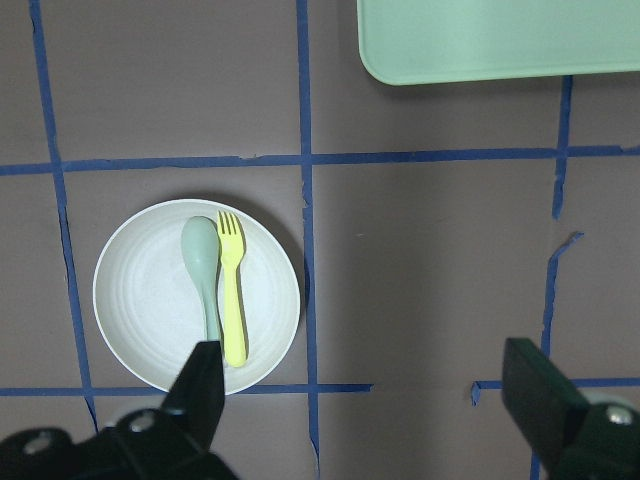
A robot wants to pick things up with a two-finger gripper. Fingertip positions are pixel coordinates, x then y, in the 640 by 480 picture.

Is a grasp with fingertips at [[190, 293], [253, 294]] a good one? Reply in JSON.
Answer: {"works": true}

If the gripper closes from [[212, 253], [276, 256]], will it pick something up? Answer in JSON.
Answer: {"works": false, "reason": "too_narrow"}

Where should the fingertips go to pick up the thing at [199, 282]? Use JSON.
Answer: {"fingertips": [[190, 282], [247, 282]]}

